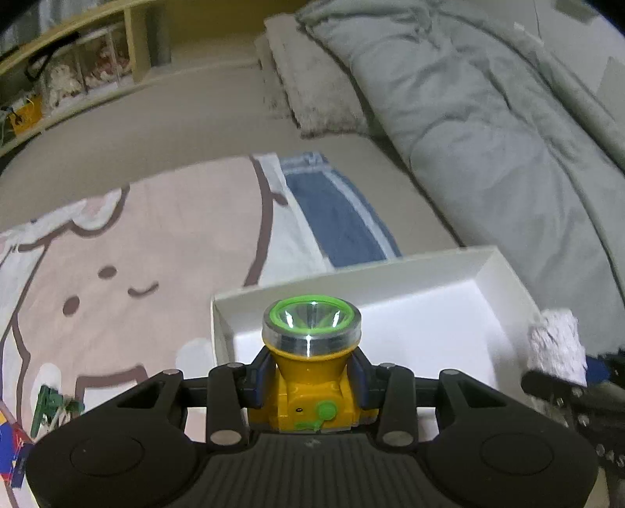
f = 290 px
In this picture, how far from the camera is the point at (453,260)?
24.7 cm

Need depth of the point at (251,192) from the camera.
30.3 cm

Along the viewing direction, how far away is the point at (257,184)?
31.0 cm

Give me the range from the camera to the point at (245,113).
49.3 cm

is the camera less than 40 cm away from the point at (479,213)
Yes

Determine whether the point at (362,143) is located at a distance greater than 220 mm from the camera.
Yes

